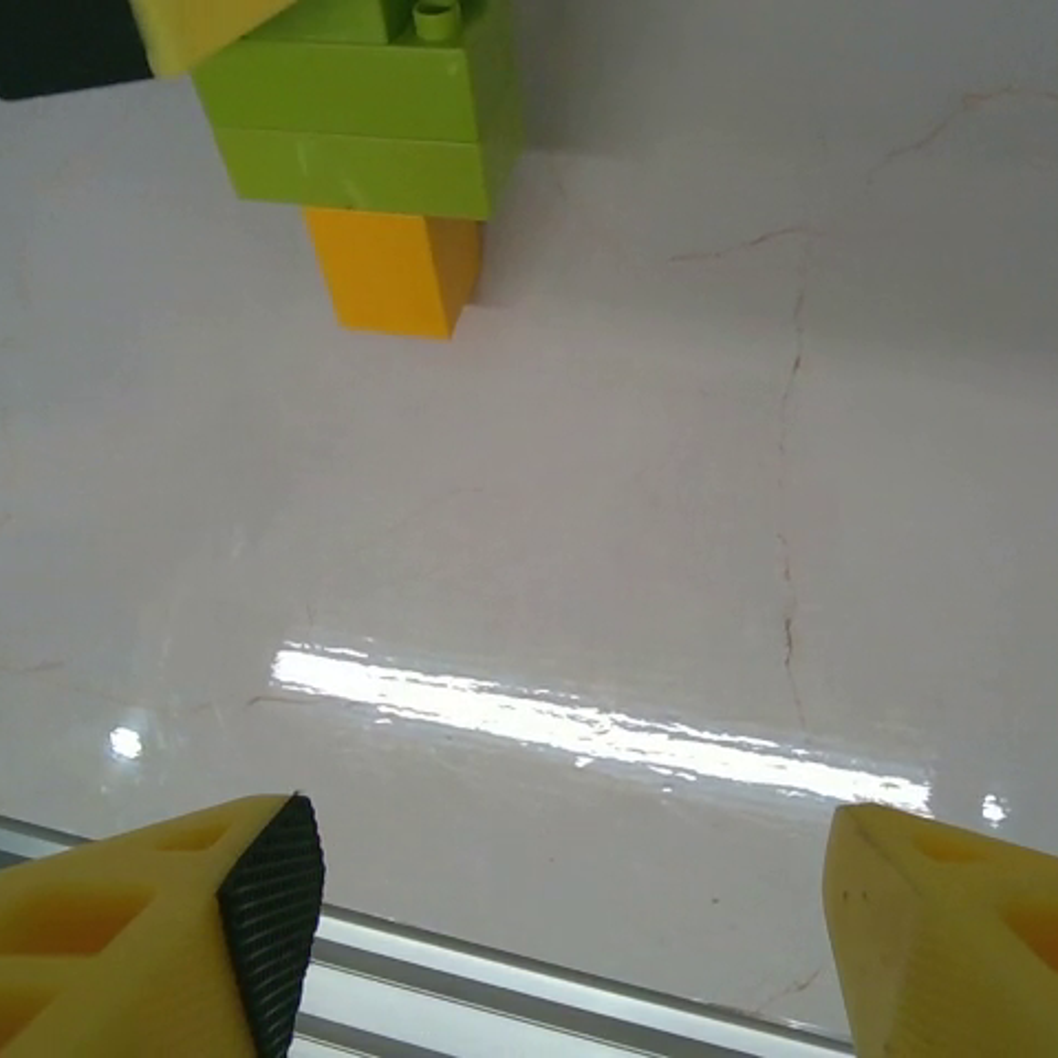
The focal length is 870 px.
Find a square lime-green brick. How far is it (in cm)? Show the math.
Location: (402, 89)
Edges: (197, 88), (512, 69)
Size in the image = √((512 - 197)² + (88 - 69)²) = 316 px
Real size ≈ 6.7 cm
Distance from the camera = focal length × real size / size in the image = 870 × 6.7 / 316 = 18.4 cm
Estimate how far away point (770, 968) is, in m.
0.260
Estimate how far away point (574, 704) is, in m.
0.260
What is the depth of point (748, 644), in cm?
24.7
